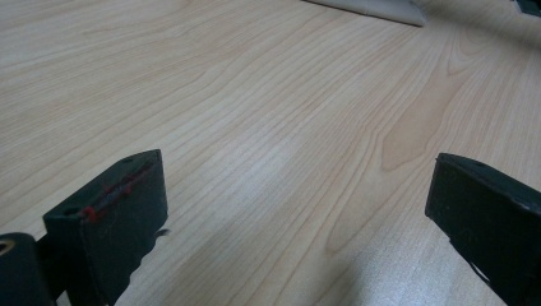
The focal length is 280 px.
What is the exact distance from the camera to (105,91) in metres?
0.167

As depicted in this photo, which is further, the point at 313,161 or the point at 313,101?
the point at 313,101

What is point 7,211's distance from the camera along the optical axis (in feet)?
0.375

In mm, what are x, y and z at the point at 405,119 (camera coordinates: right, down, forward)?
(87, -22, 179)

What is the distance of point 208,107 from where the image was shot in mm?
167

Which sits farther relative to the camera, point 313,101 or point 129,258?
point 313,101

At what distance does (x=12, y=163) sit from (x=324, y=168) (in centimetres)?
15.0

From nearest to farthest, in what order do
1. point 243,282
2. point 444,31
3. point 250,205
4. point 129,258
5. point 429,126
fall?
point 129,258 < point 243,282 < point 250,205 < point 429,126 < point 444,31

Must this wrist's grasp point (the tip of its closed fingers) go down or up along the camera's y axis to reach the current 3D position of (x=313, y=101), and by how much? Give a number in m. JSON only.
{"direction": "up", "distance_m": 0.041}

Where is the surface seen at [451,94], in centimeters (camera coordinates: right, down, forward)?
(13.3, -4.3, 20.2)

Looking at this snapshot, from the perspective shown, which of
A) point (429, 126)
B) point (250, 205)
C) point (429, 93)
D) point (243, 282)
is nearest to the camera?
point (243, 282)

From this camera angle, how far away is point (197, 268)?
107 millimetres

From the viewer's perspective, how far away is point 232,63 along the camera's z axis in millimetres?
200

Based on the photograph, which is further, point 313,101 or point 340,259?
point 313,101

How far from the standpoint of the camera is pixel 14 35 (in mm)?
195

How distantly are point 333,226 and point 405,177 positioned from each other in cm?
5.3

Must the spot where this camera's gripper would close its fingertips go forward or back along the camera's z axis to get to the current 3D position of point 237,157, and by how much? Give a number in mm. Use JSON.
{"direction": "forward", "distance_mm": 31}

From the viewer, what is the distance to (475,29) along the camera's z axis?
27.9 cm

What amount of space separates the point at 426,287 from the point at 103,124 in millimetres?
174

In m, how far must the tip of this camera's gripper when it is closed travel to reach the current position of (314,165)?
0.036

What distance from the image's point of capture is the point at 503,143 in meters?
0.174

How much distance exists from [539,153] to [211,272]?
0.205m

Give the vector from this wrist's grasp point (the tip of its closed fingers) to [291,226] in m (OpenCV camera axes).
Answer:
(0.000, 0.025, 0.009)

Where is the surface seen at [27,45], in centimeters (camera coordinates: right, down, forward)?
(-16.7, -7.4, 18.9)

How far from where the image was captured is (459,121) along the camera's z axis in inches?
7.20

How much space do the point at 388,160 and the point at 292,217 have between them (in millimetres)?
68

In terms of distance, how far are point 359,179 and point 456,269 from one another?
0.056 meters
